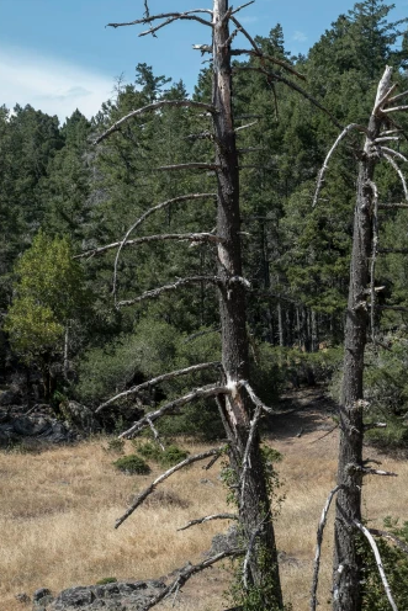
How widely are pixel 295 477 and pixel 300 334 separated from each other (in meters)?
20.4

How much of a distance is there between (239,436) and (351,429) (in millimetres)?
1115

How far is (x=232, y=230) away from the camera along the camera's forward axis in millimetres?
7628

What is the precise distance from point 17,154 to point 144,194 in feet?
78.4

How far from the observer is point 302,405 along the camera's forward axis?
1645 inches

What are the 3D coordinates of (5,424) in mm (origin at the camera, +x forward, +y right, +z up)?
(37161, -9593, -5739)

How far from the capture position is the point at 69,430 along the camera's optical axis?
37.0m

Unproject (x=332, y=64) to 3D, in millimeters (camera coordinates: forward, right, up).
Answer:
(64543, 10935, 20561)

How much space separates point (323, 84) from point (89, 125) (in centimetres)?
1996

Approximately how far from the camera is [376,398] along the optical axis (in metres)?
32.7

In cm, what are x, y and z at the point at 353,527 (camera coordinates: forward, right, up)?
(764, 148, -220)

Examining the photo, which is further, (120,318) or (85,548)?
(120,318)

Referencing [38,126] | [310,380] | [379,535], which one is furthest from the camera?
[38,126]

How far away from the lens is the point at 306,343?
50713 millimetres

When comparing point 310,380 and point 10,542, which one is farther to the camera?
point 310,380

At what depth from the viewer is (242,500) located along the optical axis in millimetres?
7548

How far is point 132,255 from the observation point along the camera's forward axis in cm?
4226

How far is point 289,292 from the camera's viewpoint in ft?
141

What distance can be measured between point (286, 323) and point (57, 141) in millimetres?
34560

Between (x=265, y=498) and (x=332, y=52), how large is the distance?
213 feet

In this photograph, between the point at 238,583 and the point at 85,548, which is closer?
the point at 238,583

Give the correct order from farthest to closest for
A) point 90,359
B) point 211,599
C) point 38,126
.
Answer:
point 38,126, point 90,359, point 211,599

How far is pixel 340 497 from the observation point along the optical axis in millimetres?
7710
